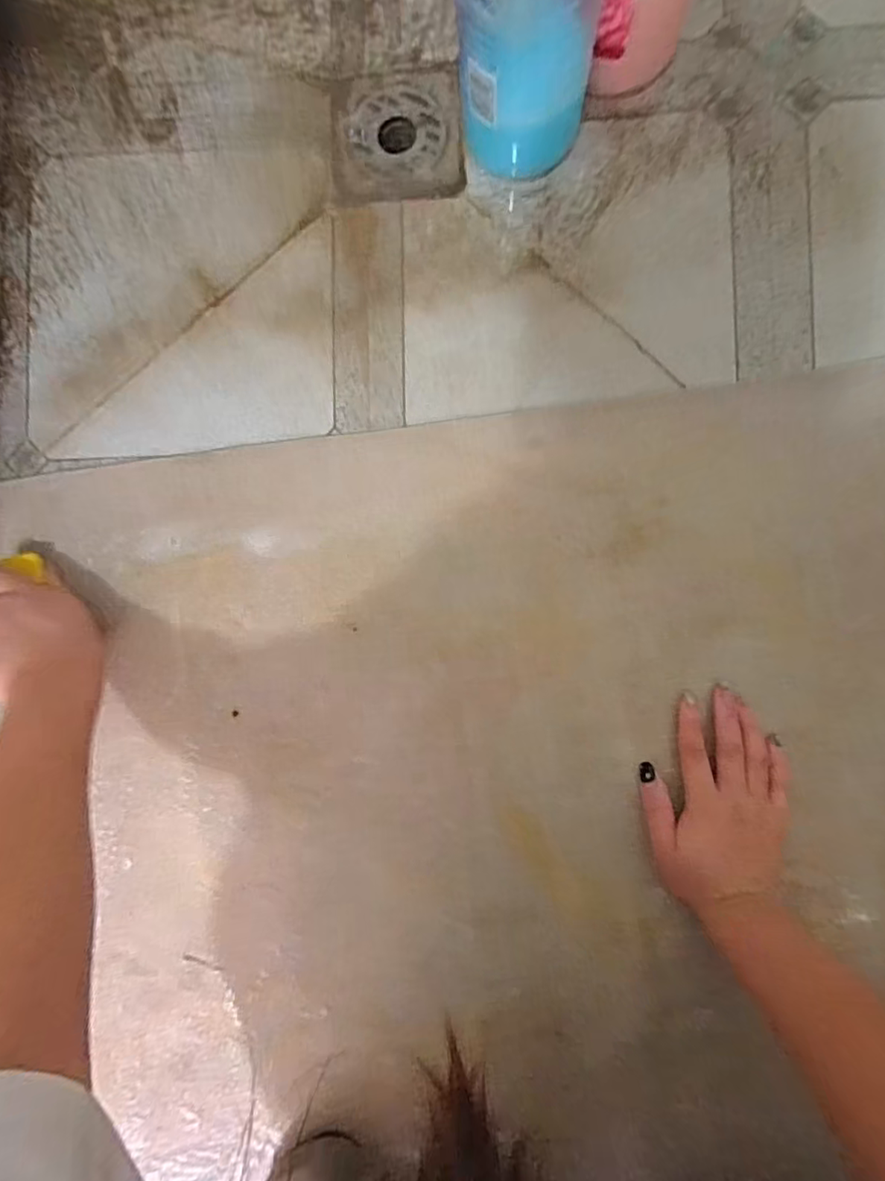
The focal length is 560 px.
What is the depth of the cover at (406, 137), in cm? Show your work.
Opposite edges: (397, 73), (397, 201)
Physical size ≈ 10.0 cm
Apparent size = 201 − 73 = 128 px
Depth = focal length × physical size ÷ apparent size = 560 × 10.0 ÷ 128 = 43.8 cm
